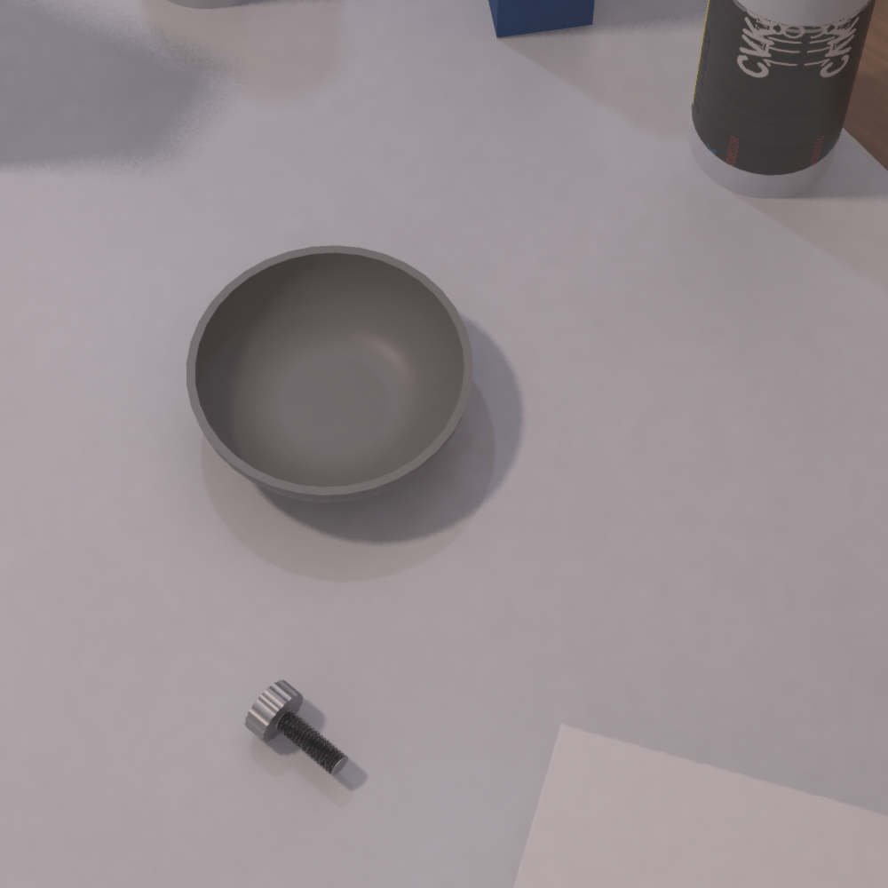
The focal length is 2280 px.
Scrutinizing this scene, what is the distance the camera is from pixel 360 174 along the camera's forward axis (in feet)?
2.737

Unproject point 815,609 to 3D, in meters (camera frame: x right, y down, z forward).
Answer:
(0.123, 0.055, 0.753)

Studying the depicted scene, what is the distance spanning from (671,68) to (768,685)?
24.8cm

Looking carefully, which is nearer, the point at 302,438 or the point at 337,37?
the point at 302,438

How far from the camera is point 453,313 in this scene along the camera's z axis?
2.530 feet

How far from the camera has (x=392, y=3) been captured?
2.857 ft

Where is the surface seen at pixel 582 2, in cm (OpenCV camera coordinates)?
(5.2, -16.5, 85.2)

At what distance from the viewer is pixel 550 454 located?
2.561 feet

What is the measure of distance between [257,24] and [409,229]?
109 millimetres

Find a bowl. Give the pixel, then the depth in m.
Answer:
(329, 373), 0.791 m

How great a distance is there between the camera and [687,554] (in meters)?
0.763

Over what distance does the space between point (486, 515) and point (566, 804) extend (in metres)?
0.129

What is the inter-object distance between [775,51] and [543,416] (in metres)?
0.146

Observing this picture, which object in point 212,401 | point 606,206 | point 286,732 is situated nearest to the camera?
point 286,732

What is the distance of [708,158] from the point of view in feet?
2.708

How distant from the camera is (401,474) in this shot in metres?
0.743

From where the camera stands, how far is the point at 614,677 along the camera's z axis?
74.2 centimetres
